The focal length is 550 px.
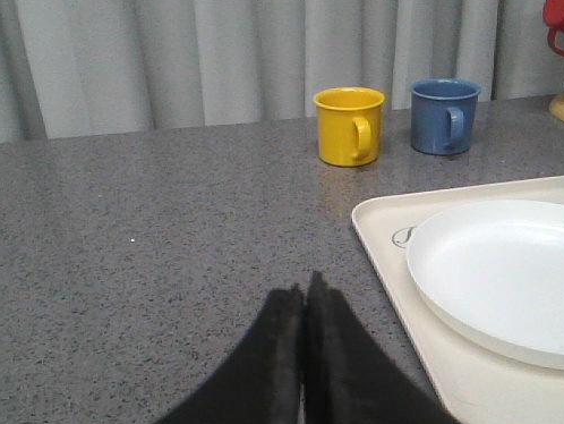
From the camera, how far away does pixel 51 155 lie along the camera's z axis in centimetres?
68.0

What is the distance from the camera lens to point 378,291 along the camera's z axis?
39.9 cm

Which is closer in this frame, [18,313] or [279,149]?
[18,313]

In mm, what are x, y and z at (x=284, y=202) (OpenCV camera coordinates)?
(3, -9, 536)

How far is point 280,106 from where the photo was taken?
0.765m

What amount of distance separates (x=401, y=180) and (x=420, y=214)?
0.082 meters

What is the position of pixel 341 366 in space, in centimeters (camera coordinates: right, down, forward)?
(0.9, 2.4, 8.6)

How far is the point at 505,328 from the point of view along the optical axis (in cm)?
35.2

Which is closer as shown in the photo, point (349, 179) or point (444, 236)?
point (444, 236)

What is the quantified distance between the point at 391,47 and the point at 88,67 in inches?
15.46

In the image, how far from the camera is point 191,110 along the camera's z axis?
754mm

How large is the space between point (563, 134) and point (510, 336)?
0.401 meters

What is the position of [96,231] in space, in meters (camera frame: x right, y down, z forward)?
(-0.164, 0.017, 0.505)

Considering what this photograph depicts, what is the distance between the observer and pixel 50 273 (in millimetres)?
449

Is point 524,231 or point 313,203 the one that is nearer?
point 524,231

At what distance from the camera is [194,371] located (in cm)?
34.2

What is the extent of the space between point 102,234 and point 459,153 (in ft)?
1.270

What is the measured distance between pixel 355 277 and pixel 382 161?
0.749 feet

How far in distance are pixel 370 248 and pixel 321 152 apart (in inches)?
8.54

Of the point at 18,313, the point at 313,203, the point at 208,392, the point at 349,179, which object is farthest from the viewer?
the point at 349,179

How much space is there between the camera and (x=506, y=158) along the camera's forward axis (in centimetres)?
60.1

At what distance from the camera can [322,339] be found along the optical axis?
0.097 m

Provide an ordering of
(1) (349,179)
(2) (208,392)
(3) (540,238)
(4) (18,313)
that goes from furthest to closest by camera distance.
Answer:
(1) (349,179), (3) (540,238), (4) (18,313), (2) (208,392)
